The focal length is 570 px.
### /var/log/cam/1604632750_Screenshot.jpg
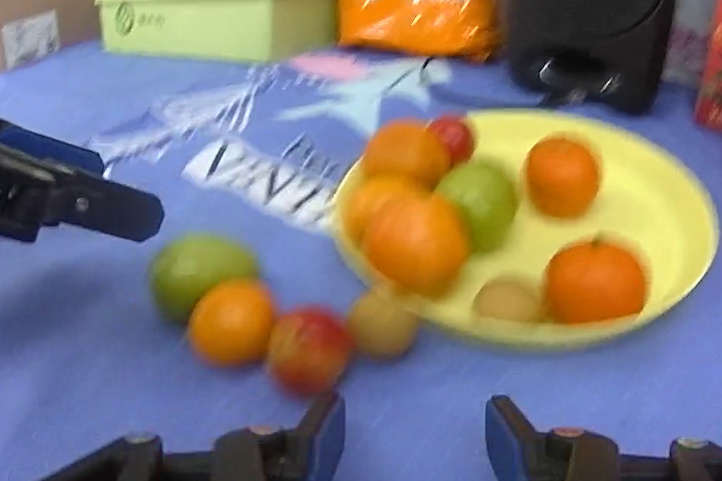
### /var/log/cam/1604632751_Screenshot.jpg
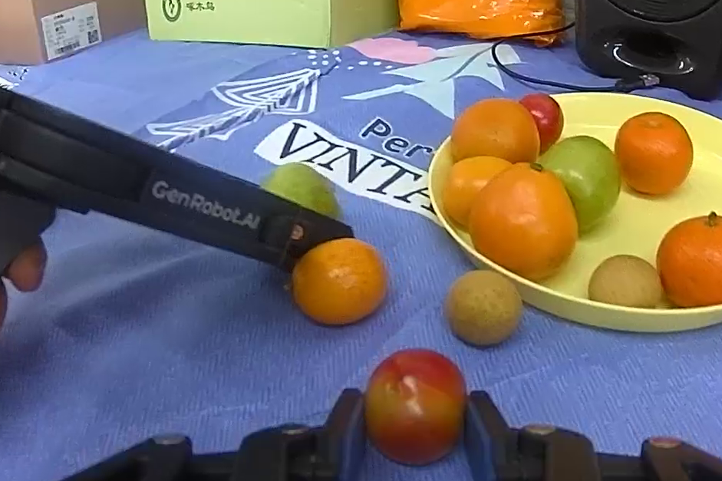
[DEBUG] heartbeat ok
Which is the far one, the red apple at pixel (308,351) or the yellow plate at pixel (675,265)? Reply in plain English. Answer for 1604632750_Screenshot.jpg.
It would be the yellow plate.
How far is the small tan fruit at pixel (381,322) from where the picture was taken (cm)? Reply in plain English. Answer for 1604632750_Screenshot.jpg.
Maybe 20.0 cm.
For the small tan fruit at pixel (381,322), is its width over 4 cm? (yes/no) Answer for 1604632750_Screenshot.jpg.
No
